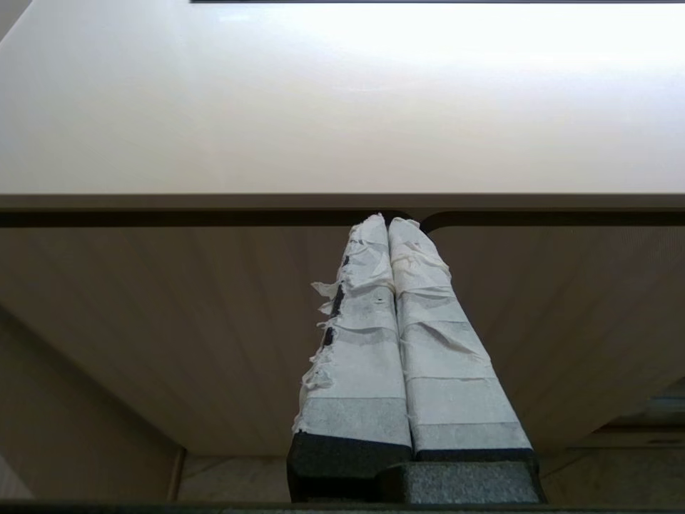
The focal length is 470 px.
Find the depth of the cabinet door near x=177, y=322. 49.4 centimeters
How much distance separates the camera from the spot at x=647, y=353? 56.5 centimeters
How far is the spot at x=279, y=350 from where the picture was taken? 55.4 centimeters
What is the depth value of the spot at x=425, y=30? 43.9 centimeters
